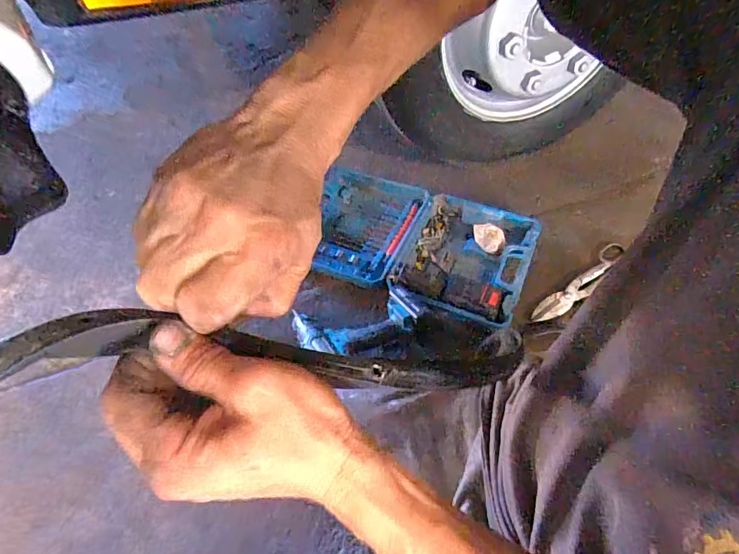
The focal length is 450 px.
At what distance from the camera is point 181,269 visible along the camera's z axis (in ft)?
0.69

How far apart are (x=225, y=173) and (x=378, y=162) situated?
898mm

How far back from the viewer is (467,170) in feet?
3.67

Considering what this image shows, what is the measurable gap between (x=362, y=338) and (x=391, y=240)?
0.27m

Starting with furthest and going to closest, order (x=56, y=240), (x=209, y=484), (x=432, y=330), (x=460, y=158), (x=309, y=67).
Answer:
(x=460, y=158)
(x=56, y=240)
(x=432, y=330)
(x=309, y=67)
(x=209, y=484)

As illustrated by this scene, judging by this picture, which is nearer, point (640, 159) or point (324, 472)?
point (324, 472)

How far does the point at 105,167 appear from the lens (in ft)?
3.06

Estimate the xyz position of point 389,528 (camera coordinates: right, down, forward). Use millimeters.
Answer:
(10, 122, 219)

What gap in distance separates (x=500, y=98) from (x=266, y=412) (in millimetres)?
949

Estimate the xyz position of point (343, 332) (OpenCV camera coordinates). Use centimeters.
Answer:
(-4.3, 9.5, 78.4)

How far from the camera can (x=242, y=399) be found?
205mm

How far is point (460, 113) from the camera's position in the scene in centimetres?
99.4

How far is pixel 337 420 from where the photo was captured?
0.22 m

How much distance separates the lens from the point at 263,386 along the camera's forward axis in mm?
209

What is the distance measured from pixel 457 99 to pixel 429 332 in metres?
0.52

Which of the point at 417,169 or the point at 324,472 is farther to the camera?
the point at 417,169

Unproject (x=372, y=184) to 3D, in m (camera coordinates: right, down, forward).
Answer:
(0.011, -0.213, 1.044)

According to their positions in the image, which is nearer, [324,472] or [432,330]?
[324,472]

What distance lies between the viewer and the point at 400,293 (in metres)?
0.81

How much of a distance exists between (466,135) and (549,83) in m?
0.21

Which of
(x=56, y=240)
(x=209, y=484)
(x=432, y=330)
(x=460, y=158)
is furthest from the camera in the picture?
(x=460, y=158)

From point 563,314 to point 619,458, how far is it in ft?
1.97

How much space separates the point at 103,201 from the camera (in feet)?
3.22
